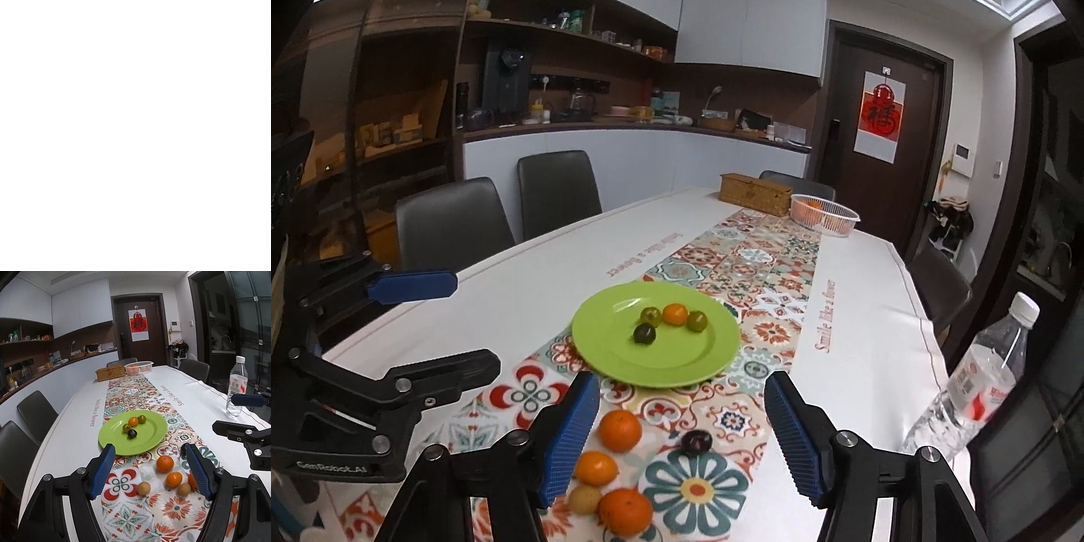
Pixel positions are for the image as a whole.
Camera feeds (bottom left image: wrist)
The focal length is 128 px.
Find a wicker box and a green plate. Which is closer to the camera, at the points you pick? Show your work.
Wicker box: pixel (110, 373), depth ≈ 104.5 cm
Green plate: pixel (144, 443), depth ≈ 34.6 cm
Compare the depths: 34.6 < 104.5
Closer to the camera: green plate
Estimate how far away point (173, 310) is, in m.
1.86
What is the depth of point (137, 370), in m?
1.04
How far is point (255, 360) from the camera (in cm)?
125.4
